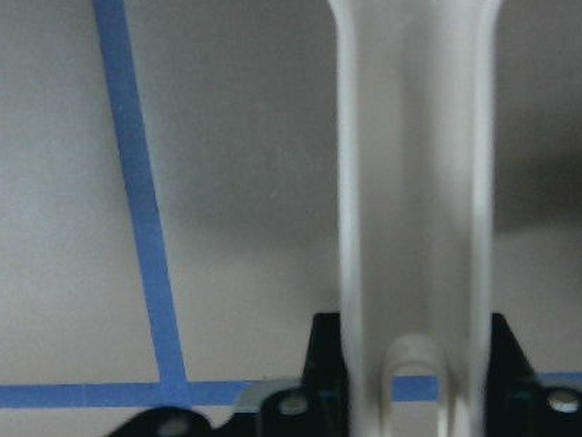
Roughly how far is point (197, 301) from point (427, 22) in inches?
4.96

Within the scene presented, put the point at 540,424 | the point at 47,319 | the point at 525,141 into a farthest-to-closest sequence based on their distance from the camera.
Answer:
the point at 47,319 → the point at 525,141 → the point at 540,424

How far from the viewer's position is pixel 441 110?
0.538 feet

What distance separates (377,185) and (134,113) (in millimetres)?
94

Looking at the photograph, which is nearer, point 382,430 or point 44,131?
point 382,430

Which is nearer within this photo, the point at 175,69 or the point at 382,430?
the point at 382,430

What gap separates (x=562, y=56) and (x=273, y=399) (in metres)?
0.139

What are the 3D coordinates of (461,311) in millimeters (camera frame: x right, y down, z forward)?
(42, 23, 160)

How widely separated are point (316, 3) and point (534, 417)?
0.471 feet

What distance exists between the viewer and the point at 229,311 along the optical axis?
0.766 feet

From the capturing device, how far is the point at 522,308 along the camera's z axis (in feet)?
0.690

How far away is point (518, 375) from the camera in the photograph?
120 mm

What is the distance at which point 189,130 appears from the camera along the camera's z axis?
8.65 inches

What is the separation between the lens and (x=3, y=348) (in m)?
0.254

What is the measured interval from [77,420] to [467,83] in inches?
7.50

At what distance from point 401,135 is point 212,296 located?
9.9 centimetres

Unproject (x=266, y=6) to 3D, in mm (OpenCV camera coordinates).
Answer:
(-7, -66, 205)

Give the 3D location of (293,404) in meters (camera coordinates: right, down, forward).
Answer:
(0.001, 0.030, 0.109)

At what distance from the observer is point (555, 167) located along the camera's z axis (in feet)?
0.650

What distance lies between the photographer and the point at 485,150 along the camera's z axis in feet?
0.507

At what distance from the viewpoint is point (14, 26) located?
0.729 ft

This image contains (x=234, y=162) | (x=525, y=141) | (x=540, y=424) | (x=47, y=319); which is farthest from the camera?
(x=47, y=319)
